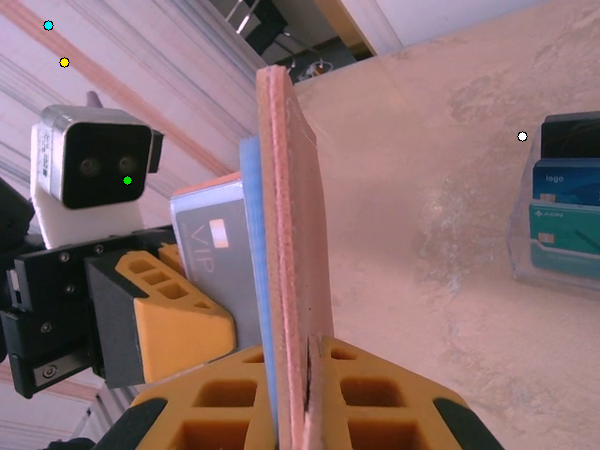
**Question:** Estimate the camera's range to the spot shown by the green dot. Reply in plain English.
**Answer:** 183 millimetres, roughly.

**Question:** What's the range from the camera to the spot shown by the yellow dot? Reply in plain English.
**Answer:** It's about 641 millimetres away.

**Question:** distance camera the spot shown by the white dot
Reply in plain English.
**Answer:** It's 391 millimetres away.

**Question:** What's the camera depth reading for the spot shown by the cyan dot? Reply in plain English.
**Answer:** Roughly 620 millimetres from the viewpoint.

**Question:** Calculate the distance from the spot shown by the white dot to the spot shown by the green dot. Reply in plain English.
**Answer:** approx 392 millimetres

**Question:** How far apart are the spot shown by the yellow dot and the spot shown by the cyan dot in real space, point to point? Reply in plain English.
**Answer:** Straight line: 60 millimetres.

